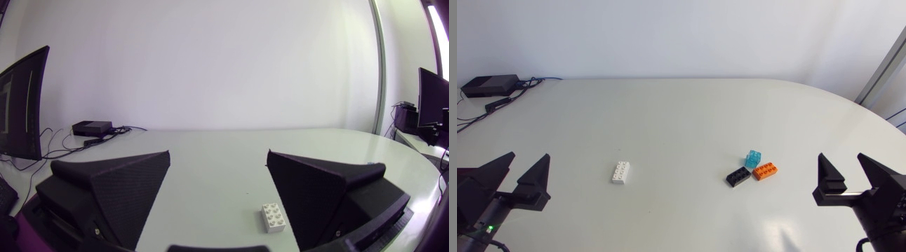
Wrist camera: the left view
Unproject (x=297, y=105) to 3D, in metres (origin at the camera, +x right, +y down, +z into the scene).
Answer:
(0.451, -0.045, 0.817)

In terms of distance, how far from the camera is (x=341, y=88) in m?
0.812

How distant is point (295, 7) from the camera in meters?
0.694

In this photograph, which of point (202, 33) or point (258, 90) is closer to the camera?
point (202, 33)

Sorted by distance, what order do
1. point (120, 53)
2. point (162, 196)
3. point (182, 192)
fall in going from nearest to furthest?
point (162, 196) → point (182, 192) → point (120, 53)

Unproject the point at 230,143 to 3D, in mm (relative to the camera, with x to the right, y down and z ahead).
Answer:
(55, 123, 647)

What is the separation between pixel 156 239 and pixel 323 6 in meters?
1.317

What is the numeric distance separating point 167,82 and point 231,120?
372mm

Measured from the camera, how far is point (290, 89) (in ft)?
2.608

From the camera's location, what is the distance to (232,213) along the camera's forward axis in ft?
0.905

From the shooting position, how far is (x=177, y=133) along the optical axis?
760mm

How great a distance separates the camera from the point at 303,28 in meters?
0.725

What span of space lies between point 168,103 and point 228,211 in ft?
2.021

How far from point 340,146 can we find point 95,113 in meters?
1.314

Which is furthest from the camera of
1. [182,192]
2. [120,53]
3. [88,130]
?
[120,53]

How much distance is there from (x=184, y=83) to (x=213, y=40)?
0.255 metres

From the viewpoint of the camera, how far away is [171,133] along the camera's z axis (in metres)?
0.749

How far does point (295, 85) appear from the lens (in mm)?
791

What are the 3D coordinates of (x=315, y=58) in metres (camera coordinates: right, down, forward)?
(0.576, -0.325, 0.764)

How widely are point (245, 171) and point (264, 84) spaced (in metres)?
0.496

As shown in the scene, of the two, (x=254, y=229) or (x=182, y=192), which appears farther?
(x=182, y=192)

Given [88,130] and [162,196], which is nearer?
[162,196]

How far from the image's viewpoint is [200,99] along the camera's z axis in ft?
2.563
